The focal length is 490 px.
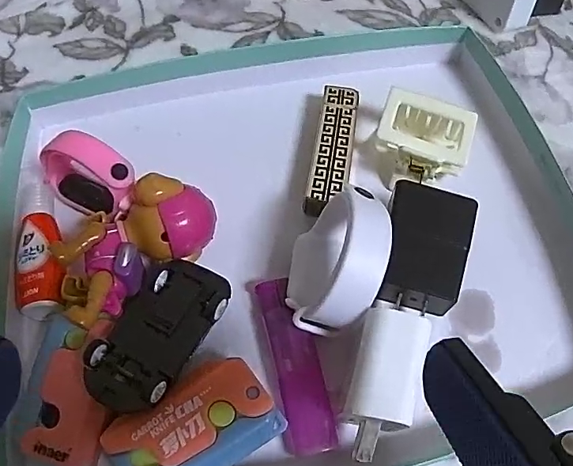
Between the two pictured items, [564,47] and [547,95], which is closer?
[547,95]

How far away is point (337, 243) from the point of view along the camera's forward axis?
7.56 inches

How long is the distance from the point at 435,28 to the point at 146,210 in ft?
0.69

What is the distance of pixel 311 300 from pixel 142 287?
0.07m

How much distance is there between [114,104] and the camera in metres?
0.28

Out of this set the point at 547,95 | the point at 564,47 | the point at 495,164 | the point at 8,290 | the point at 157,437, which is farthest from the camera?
the point at 564,47

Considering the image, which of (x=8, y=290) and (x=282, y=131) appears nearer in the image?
(x=8, y=290)

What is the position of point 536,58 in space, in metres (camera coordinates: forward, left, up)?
(0.315, -0.192, 0.125)

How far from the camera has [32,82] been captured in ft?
0.98

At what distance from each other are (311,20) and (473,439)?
30.7cm

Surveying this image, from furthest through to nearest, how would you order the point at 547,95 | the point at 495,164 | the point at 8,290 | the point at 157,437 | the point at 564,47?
1. the point at 564,47
2. the point at 547,95
3. the point at 495,164
4. the point at 8,290
5. the point at 157,437

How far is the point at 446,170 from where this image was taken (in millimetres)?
242

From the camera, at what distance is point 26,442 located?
171mm

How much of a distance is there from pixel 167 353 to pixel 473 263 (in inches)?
6.03

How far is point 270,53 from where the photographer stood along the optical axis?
274 millimetres

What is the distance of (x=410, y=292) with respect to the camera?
205 millimetres

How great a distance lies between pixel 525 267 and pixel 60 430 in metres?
0.23

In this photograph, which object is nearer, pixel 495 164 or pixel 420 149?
pixel 420 149

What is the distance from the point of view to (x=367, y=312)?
182mm

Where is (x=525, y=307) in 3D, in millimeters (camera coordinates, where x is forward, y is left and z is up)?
(223, -121, -39)

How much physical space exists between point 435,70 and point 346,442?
0.23 metres

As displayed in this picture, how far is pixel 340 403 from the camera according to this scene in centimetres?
20.0

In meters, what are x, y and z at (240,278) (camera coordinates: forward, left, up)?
(0.231, 0.022, -0.022)
